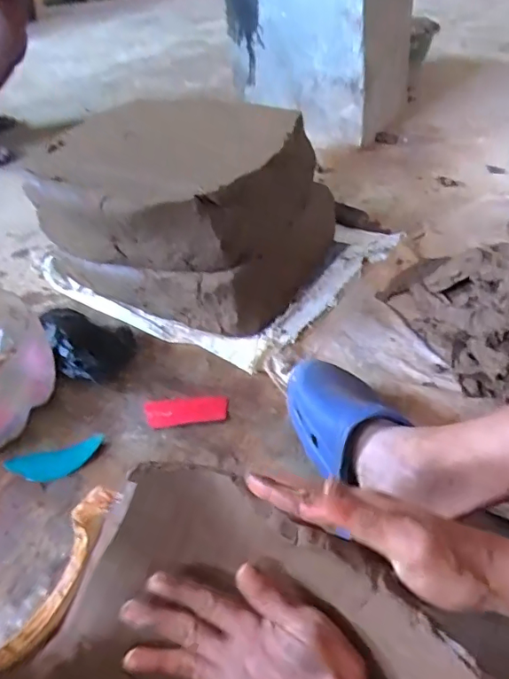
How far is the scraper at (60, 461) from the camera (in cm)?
64.7
